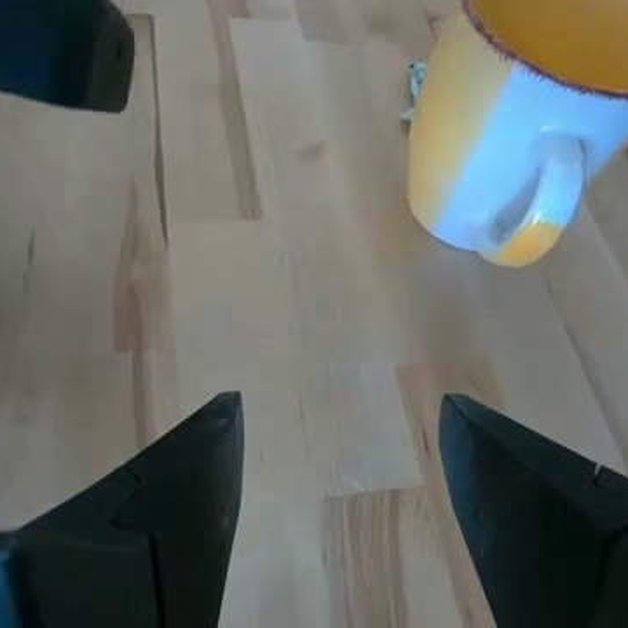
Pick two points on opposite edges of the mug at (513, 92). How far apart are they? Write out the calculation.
Physical span: about 7.5 cm
Edge pixels: (442, 35), (602, 164)
Span in the image = sqrt((602 - 442)^2 + (164 - 35)^2) = 206 px
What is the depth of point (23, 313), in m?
0.22
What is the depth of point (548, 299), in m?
0.27
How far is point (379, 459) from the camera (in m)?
0.21
